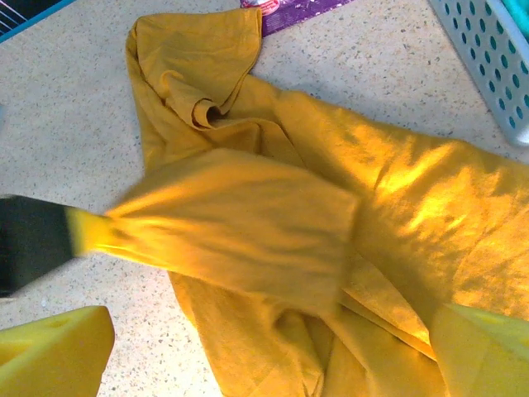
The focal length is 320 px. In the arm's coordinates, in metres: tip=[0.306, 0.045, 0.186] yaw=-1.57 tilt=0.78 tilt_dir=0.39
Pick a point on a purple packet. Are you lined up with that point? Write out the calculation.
Purple packet: at (282, 14)
Spot straight below the gripper: (339, 301)
Error right in the picture ≈ -0.042 m
Error up in the picture ≈ 0.266 m
Picture right, in the arm's axes = (cos(yaw), sin(yaw)) = (cos(-1.57), sin(-1.57)) = (0.001, -1.000)
Picture up, in the arm's axes = (-sin(yaw), cos(yaw)) = (1.000, 0.001)
Move = error right × picture right + error up × picture up = -0.042 × (0.001, -1.000) + 0.266 × (1.000, 0.001) = (0.266, 0.042) m
Target = tip + move = (0.306, 0.045) + (0.266, 0.042) = (0.572, 0.087) m
Distance to move = √(0.266² + 0.042²) = 0.269 m
Lined up (within 0.02 m)? 0.269 ≥ 0.02, so no
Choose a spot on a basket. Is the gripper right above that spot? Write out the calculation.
Basket: at (488, 39)
Spot straight below the gripper: (339, 301)
Error right in the picture ≈ 0.105 m
Error up in the picture ≈ 0.159 m
Picture right, in the arm's axes = (cos(yaw), sin(yaw)) = (cos(-1.57), sin(-1.57)) = (0.001, -1.000)
Picture up, in the arm's axes = (-sin(yaw), cos(yaw)) = (1.000, 0.001)
Move = error right × picture right + error up × picture up = 0.105 × (0.001, -1.000) + 0.159 × (1.000, 0.001) = (0.159, -0.105) m
Target = tip + move = (0.306, 0.045) + (0.159, -0.105) = (0.465, -0.060) m
Distance to move = √(0.159² + (-0.105)²) = 0.191 m
Lined up (within 0.02 m)? 0.191 ≥ 0.02, so no
